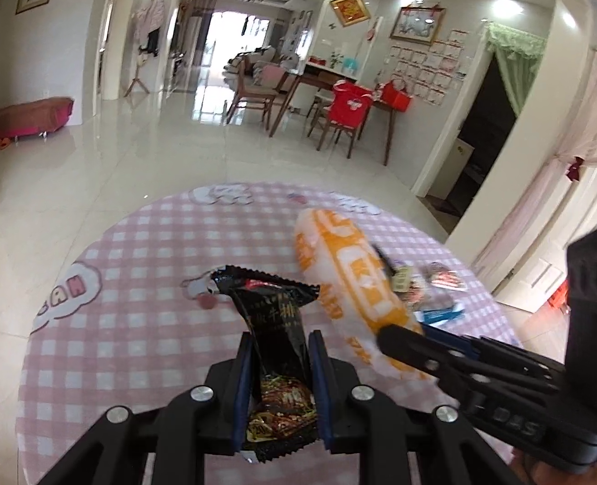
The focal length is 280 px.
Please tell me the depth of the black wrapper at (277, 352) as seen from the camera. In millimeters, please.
100 mm
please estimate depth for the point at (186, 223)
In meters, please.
0.264 m
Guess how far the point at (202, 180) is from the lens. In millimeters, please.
1670 mm
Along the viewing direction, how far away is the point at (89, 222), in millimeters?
1104 mm
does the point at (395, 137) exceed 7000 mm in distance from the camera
no
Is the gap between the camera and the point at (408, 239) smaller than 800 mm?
yes
